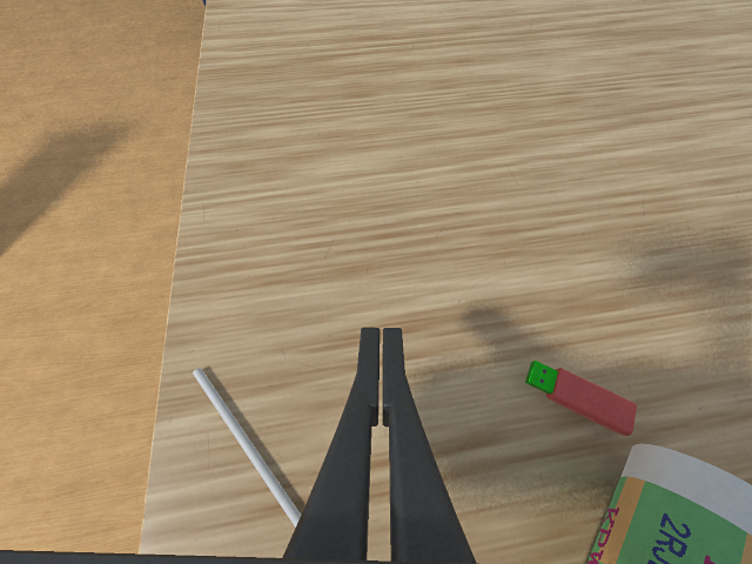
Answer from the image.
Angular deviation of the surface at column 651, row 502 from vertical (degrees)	23°
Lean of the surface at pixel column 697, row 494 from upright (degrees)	48°
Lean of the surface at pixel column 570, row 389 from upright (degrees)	90°
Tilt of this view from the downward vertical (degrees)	24°
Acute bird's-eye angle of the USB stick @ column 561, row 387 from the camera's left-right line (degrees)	27°
